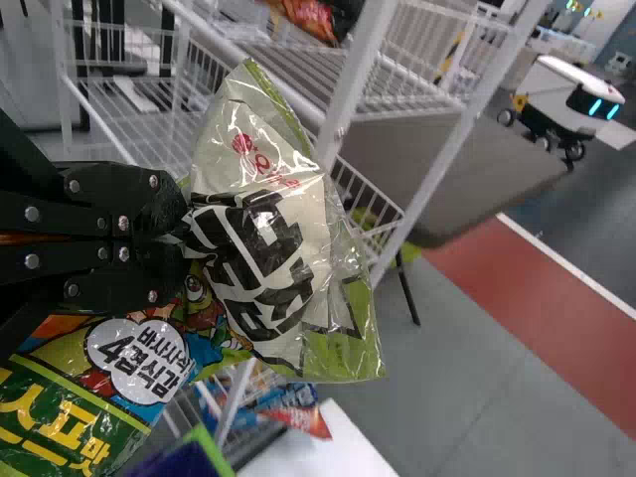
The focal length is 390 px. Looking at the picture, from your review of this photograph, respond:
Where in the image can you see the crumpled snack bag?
[263, 238]

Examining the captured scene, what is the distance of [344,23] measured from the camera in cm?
52.5
